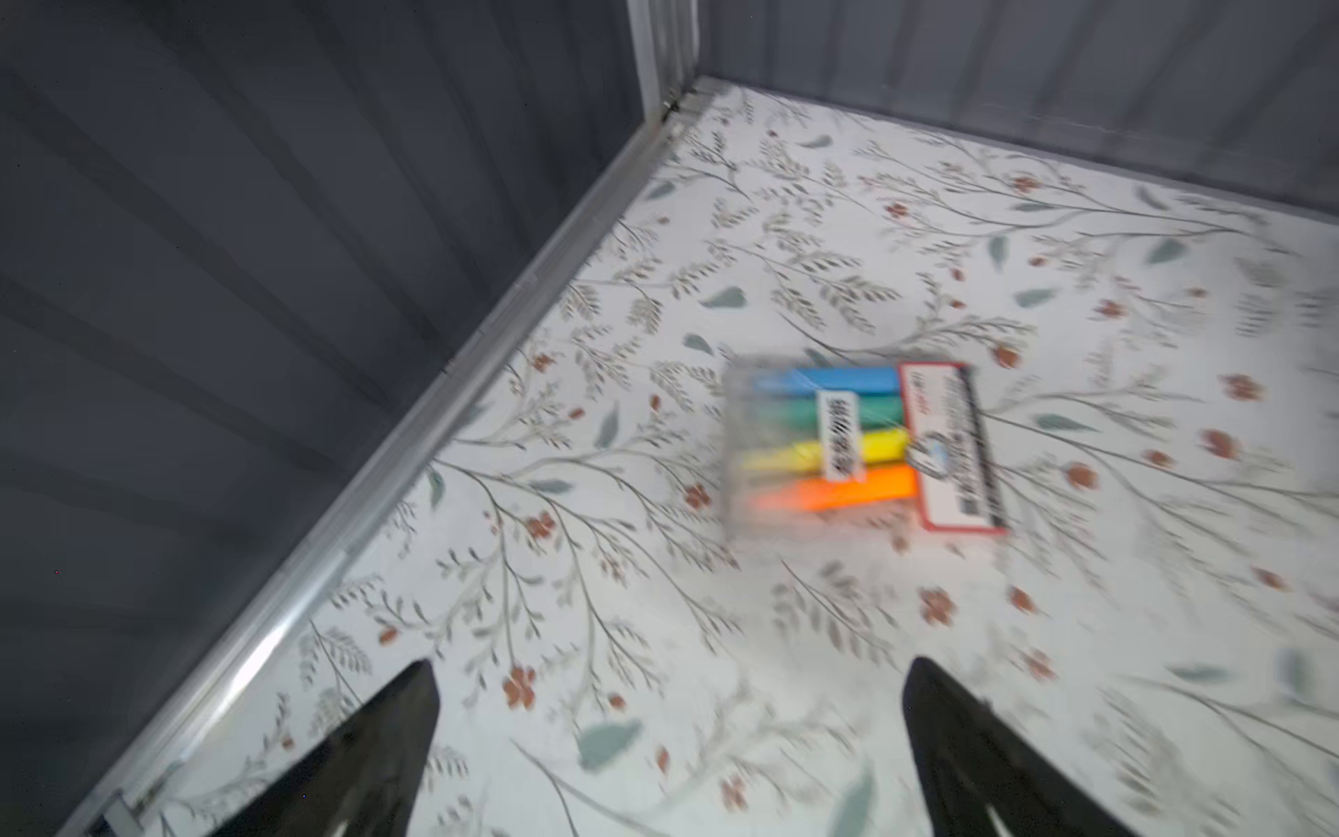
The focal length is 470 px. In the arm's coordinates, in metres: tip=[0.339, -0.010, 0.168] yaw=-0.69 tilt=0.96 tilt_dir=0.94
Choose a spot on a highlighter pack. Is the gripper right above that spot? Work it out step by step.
Highlighter pack: at (862, 445)
Going straight down, the gripper lands at: (691, 692)
Gap right in the picture ~ 0.096 m
Gap up in the picture ~ 0.107 m
Picture right, in the arm's axes = (cos(yaw), sin(yaw)) = (cos(-0.69), sin(-0.69)) = (0.771, -0.637)
Picture up, in the arm's axes = (-sin(yaw), cos(yaw)) = (0.637, 0.771)
Move = gap right * picture right + gap up * picture up = 0.096 * (0.771, -0.637) + 0.107 * (0.637, 0.771) = (0.142, 0.021) m
Goal = tip + move = (0.339, -0.010) + (0.142, 0.021) = (0.481, 0.011) m
Distance to move = sqrt(0.142**2 + 0.021**2) = 0.144 m
Lined up (within 0.02 m)? 0.144 >= 0.02, so no
